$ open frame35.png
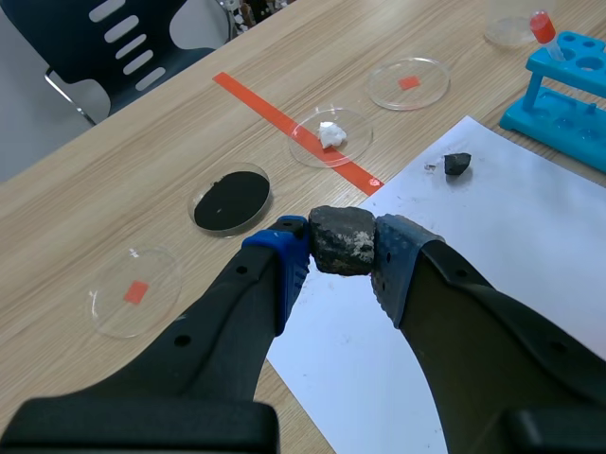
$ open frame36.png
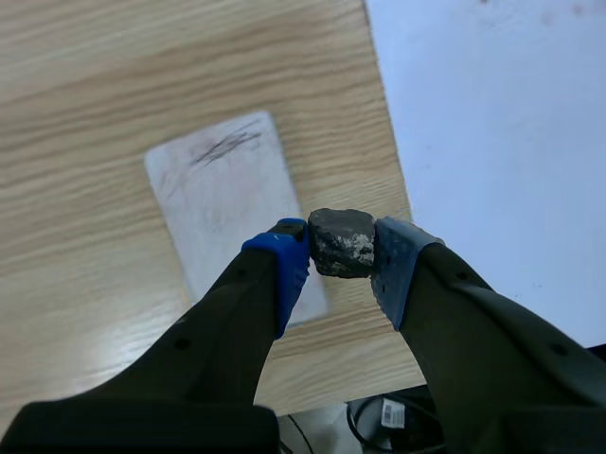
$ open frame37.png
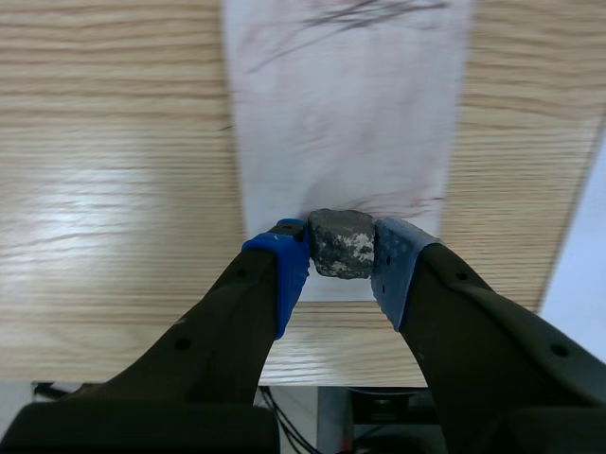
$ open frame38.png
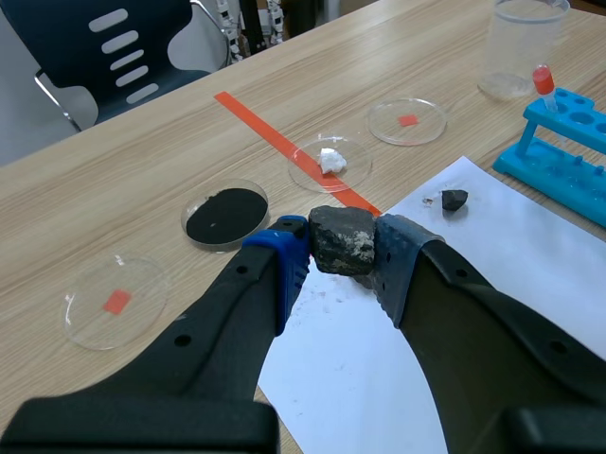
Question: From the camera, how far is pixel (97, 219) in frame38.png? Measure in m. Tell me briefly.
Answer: Its depth is about 0.385 m.

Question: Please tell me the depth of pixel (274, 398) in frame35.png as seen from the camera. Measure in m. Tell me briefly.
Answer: Around 0.263 m.

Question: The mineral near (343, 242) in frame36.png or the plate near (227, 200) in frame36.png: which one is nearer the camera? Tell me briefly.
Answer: The mineral is closest.

